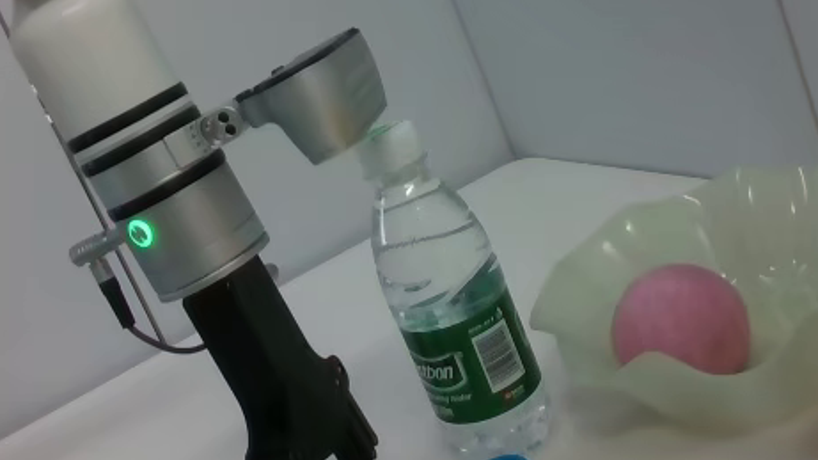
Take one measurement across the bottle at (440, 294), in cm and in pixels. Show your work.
True size: about 5.6 cm
Edge pixels: (394, 314), (499, 270)
Size in the image = sqrt((499 - 394)^2 + (314 - 270)^2) = 114 px
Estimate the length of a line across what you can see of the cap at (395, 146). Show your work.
True size: about 3.0 cm
Edge pixels: (360, 158), (419, 138)
Size in the image = sqrt((419 - 360)^2 + (158 - 138)^2) = 62 px
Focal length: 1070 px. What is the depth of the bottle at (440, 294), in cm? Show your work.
Distance from the camera = focal length * true size / size in the image = 1070 * 5.6 / 114 = 52.6 cm
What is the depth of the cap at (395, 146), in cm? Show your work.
Distance from the camera = focal length * true size / size in the image = 1070 * 3.0 / 62 = 51.8 cm
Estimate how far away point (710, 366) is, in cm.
51.0
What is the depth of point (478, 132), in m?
1.032
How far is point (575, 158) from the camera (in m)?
0.951
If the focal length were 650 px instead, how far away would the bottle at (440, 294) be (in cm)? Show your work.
Distance from the camera = focal length * true size / size in the image = 650 * 5.6 / 114 = 31.9 cm
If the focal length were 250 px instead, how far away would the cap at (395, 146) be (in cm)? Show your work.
Distance from the camera = focal length * true size / size in the image = 250 * 3.0 / 62 = 12.1 cm
